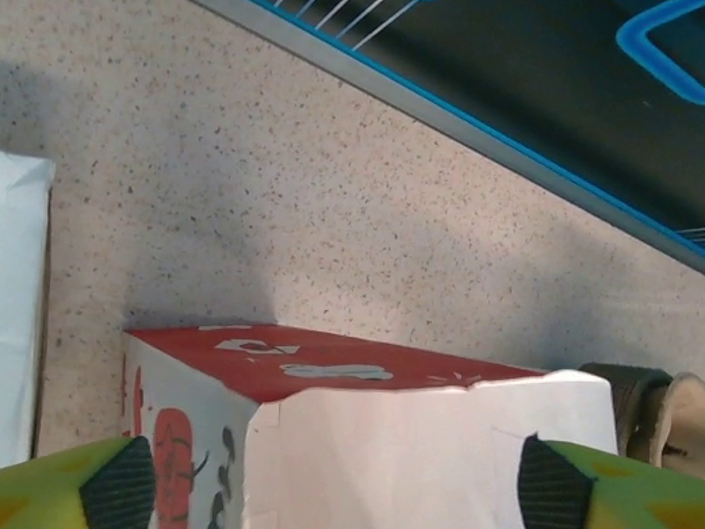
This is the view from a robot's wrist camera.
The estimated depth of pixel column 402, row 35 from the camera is 418 millimetres.
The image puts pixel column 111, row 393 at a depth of 326 millimetres.
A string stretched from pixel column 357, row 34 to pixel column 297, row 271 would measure 197 millimetres.
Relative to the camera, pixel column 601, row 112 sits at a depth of 466 millimetres.
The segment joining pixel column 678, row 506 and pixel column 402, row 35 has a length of 407 millimetres.
